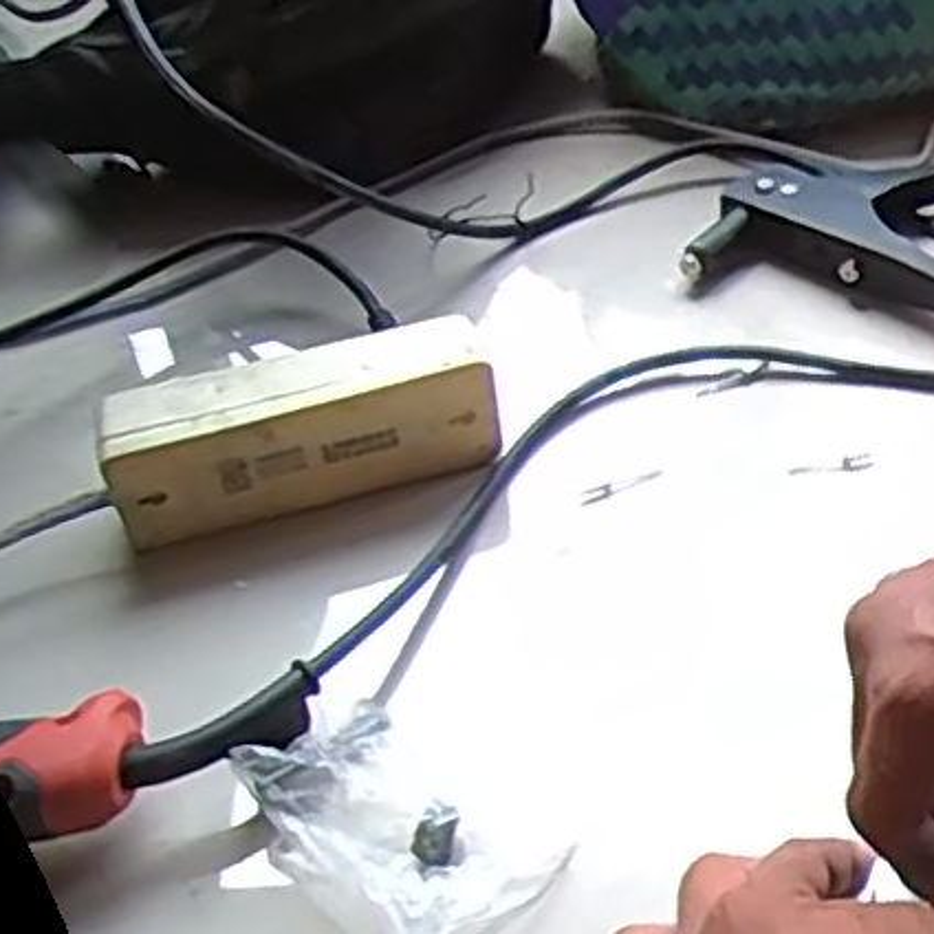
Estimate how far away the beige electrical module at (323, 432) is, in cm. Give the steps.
Edges: (103, 478), (494, 380)
Real span ≈ 16.6 cm
Apparent span = √((494 − 103)² + (478 − 380)²) = 403 px
Focal length ≈ 1310 px
Distance from the camera = focal length × real span / apparent span = 1310 × 16.6 / 403 = 54.0 cm
